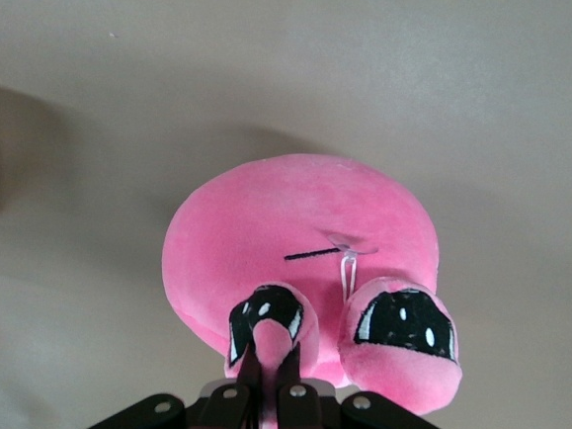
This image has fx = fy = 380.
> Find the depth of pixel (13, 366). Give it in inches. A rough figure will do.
23 inches
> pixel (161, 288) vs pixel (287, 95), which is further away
pixel (161, 288)
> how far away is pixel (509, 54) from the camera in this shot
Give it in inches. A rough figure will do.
15 inches
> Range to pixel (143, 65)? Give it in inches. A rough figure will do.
17 inches
